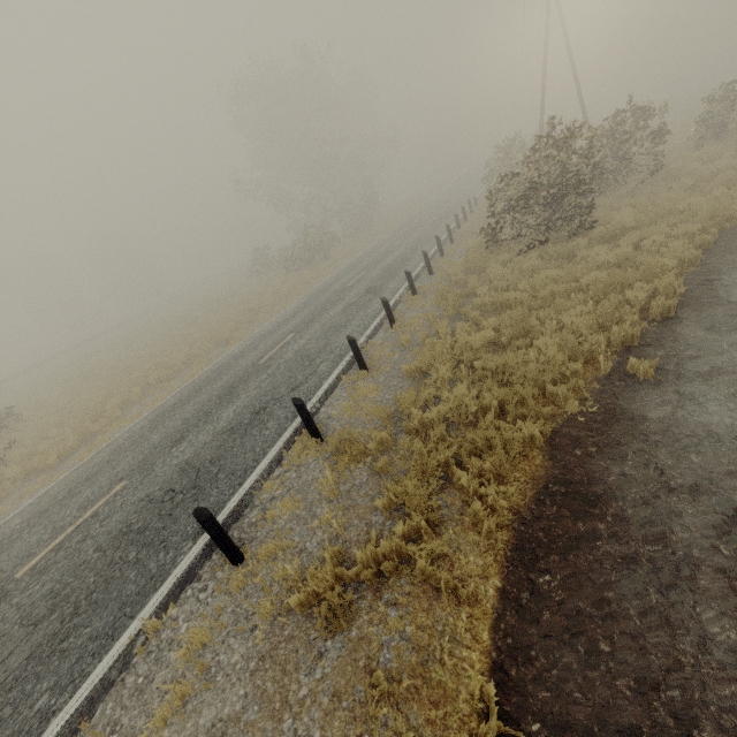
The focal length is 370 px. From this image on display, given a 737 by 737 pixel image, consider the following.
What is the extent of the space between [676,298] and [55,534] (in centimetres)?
1336

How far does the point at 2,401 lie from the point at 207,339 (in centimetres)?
1945

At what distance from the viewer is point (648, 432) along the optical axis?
197 inches

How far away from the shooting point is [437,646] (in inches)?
142

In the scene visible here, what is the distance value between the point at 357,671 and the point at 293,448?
396cm

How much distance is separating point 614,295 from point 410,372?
4.60 m

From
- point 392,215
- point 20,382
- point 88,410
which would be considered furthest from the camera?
point 392,215

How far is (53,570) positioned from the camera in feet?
20.6

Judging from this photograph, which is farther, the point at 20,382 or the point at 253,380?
the point at 20,382

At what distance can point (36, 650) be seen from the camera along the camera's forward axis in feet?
16.2

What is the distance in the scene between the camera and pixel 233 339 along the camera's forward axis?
18.1 meters

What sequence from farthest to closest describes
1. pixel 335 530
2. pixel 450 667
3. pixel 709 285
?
pixel 709 285 > pixel 335 530 > pixel 450 667

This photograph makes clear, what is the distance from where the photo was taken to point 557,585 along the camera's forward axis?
3.78 meters

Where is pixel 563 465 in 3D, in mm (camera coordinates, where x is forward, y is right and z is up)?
(5000, 2648, -1320)

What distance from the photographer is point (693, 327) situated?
660 cm

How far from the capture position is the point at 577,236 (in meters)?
12.3

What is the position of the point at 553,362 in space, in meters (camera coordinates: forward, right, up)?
(6.42, 3.22, 0.11)

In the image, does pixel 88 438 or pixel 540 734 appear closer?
pixel 540 734

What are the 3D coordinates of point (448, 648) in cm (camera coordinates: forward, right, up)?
(357, 77, -271)

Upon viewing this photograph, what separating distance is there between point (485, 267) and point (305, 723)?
12.9 m

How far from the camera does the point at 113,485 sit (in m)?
8.27

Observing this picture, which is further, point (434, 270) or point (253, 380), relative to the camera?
point (434, 270)
